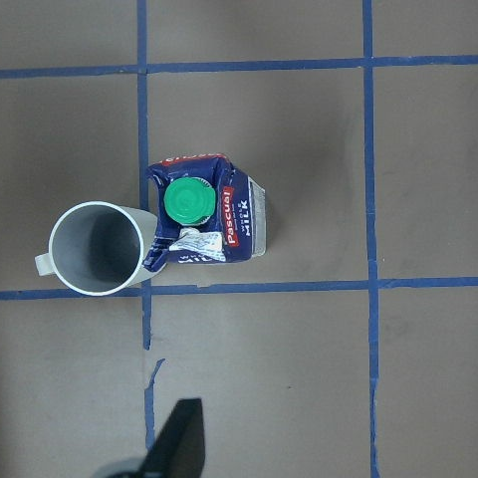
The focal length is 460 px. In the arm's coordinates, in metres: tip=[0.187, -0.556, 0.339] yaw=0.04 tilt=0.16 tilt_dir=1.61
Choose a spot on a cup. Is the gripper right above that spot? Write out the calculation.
Cup: at (96, 250)
Going straight down, the gripper lands at: (319, 307)
Error right in the image ≈ -0.233 m
Error up in the image ≈ 0.065 m
Image right, in the arm's axes = (cos(yaw), sin(yaw)) = (cos(0.04), sin(0.04)) = (0.999, 0.040)
Image up, in the arm's axes = (-sin(yaw), cos(yaw)) = (-0.040, 0.999)
Move = error right × image right + error up × image up = -0.233 × (0.999, 0.040) + 0.065 × (-0.040, 0.999) = (-0.235, 0.056) m
Target = tip + move = (0.187, -0.556) + (-0.235, 0.056) = (-0.048, -0.500) m
Length of the move = √((-0.235)² + 0.056²) = 0.242 m
Lined up (within 0.02 m)? 0.242 ≥ 0.02, so no
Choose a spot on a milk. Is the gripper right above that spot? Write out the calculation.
Milk: at (208, 219)
Going straight down, the gripper lands at: (319, 307)
Error right in the image ≈ -0.078 m
Error up in the image ≈ 0.079 m
Image right, in the arm's axes = (cos(yaw), sin(yaw)) = (cos(0.04), sin(0.04)) = (0.999, 0.040)
Image up, in the arm's axes = (-sin(yaw), cos(yaw)) = (-0.040, 0.999)
Move = error right × image right + error up × image up = -0.078 × (0.999, 0.040) + 0.079 × (-0.040, 0.999) = (-0.081, 0.076) m
Target = tip + move = (0.187, -0.556) + (-0.081, 0.076) = (0.106, -0.480) m
Length of the move = √((-0.081)² + 0.076²) = 0.111 m
Lined up (within 0.02 m)? 0.111 ≥ 0.02, so no
